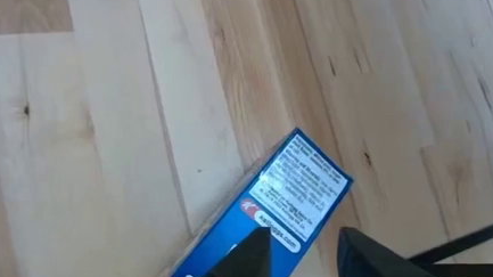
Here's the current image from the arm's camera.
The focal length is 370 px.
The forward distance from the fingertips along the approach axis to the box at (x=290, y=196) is 7 centimeters.
